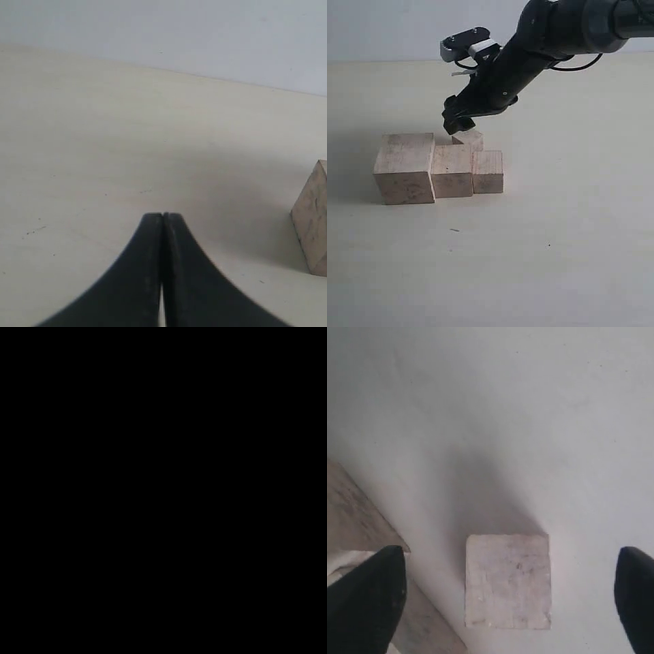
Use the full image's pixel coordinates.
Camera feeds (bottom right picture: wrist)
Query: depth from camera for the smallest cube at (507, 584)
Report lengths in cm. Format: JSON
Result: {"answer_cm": 14.7}
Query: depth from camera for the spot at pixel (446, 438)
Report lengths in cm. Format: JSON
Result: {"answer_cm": 20.8}
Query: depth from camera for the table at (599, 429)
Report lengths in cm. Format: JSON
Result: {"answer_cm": 19.0}
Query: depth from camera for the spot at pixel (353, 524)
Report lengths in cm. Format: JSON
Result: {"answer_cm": 16.6}
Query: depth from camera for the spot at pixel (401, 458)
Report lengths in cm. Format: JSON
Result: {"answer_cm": 21.1}
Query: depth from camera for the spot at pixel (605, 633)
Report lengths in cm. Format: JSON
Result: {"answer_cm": 17.1}
